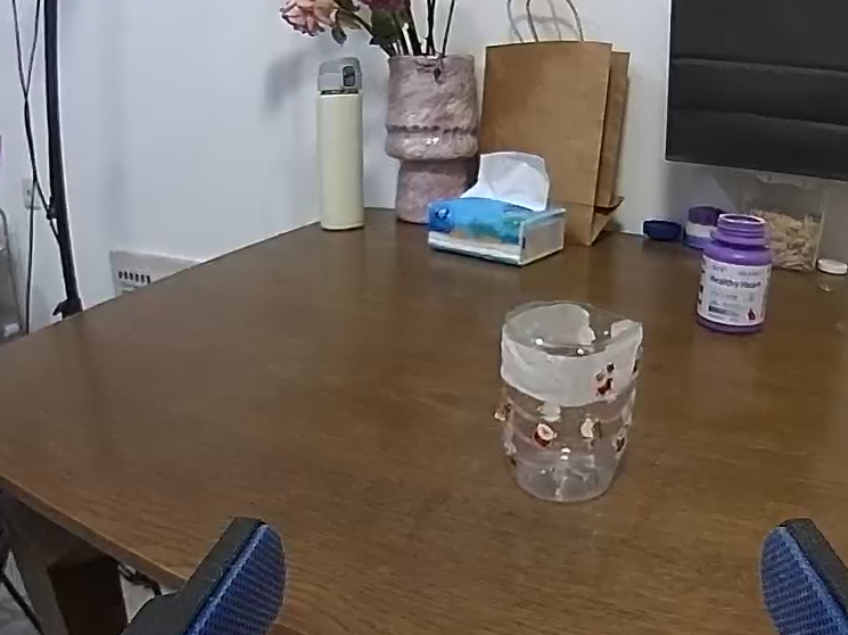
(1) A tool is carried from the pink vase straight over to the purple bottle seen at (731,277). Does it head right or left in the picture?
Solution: right
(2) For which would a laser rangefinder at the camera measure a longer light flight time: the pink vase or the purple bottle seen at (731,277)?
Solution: the pink vase
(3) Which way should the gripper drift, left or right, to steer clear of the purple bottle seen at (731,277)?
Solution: left
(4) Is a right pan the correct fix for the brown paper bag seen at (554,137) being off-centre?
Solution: yes
